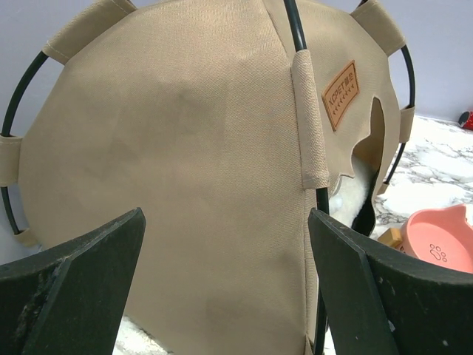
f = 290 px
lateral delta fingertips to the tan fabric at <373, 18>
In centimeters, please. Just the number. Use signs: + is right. +12.4
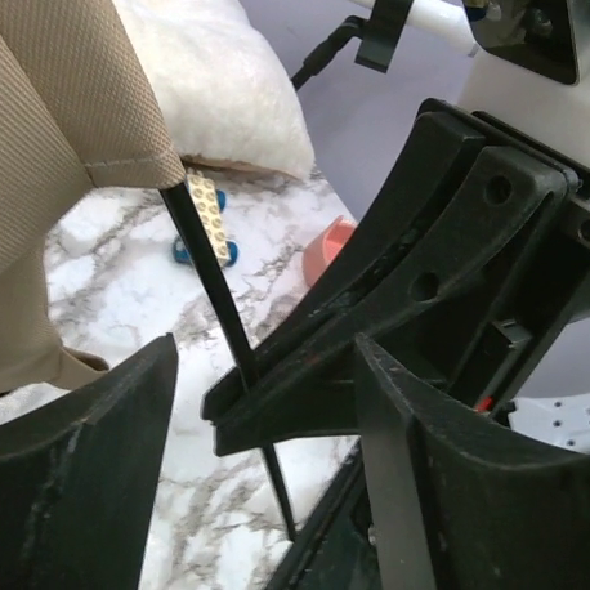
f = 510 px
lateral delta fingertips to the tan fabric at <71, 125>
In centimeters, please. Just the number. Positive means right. -3.4
